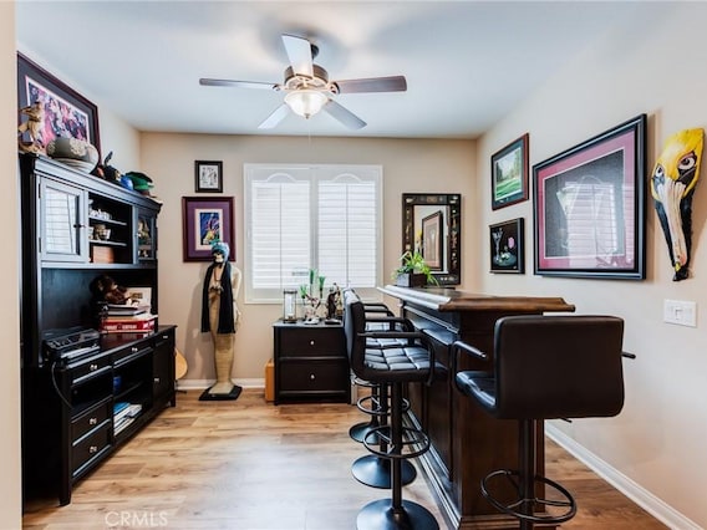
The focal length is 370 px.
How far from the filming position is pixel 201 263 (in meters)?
3.86

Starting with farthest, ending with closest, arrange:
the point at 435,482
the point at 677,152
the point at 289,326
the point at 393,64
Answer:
the point at 289,326 → the point at 393,64 → the point at 435,482 → the point at 677,152

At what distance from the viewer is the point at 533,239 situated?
3.07 metres

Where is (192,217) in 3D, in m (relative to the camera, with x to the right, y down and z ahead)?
(-1.68, -0.50, 3.83)

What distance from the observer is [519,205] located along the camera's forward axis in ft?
10.9

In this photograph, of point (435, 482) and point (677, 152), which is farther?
point (435, 482)

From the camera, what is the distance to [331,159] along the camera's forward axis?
13.1ft

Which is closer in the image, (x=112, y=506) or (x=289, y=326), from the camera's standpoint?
(x=112, y=506)

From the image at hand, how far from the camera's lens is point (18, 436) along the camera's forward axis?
3.69ft

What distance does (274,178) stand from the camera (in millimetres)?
3919

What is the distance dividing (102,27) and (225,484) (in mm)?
2787

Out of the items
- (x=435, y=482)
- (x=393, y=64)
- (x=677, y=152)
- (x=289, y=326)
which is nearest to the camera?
(x=677, y=152)

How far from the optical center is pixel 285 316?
368 cm

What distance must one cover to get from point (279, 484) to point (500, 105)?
3.40 meters

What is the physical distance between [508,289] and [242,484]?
8.96 ft

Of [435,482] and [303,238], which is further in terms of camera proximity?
[303,238]

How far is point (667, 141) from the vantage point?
1.85 metres

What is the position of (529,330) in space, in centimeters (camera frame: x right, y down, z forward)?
(60, 22, 128)

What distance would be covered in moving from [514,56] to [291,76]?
4.92 ft

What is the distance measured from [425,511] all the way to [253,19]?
281 centimetres

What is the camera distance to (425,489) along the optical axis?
214cm

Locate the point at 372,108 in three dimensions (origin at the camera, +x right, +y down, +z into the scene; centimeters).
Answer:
(17, -137, 325)

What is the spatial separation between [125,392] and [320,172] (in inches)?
105
